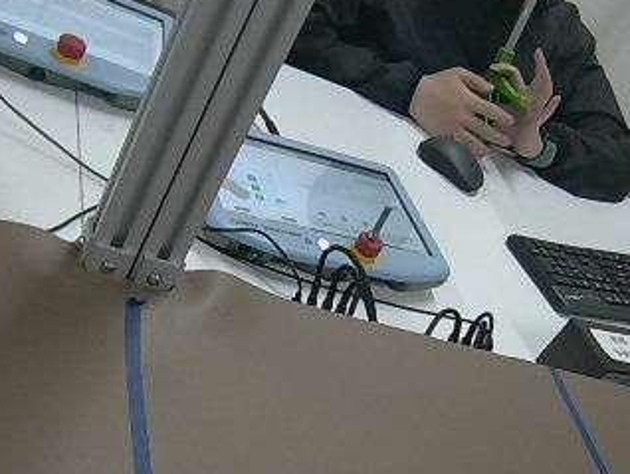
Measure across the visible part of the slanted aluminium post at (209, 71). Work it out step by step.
Physical size ≈ 6.4 cm
Edge pixels: (166, 50), (262, 97)
Size in pixels = sqrt((262 - 166)^2 + (97 - 50)^2) = 107 px
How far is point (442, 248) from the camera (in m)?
1.132
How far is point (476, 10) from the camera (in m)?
1.417
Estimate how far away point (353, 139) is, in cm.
123.4
